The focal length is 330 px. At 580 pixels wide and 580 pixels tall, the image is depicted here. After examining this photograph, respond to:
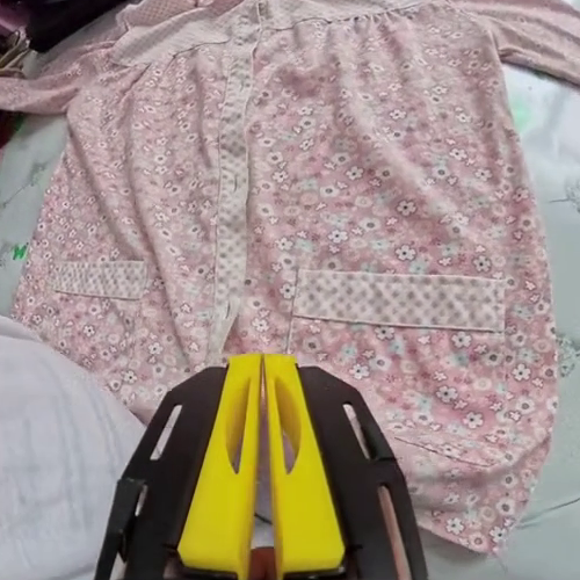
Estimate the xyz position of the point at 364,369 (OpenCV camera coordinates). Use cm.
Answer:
(5.3, 5.3, 22.0)

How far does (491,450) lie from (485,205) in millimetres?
170

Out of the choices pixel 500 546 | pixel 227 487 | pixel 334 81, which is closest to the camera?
pixel 227 487

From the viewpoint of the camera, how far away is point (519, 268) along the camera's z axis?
0.206 meters

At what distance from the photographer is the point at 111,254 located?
302 mm

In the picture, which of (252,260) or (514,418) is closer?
(514,418)

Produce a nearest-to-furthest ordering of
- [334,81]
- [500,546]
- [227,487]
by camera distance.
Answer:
[227,487] → [500,546] → [334,81]

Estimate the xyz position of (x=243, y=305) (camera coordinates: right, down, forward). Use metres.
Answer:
(-0.036, 0.012, 0.252)

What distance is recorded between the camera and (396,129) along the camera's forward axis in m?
0.247

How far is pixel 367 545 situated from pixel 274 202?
24.9cm

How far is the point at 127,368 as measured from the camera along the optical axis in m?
0.263

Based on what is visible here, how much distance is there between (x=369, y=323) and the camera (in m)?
0.226

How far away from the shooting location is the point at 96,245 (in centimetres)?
31.1

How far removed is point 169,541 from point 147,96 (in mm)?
413

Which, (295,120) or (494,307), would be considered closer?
(494,307)

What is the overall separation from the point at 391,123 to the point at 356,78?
0.187 feet

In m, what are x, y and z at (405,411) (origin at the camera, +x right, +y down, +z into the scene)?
(0.080, 0.078, 0.206)

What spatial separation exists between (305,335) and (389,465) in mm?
165

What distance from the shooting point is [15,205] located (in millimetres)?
398

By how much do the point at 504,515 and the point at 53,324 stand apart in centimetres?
45.1

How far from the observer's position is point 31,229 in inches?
14.43

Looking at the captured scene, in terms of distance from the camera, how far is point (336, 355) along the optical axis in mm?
228

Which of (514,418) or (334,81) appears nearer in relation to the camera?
(514,418)
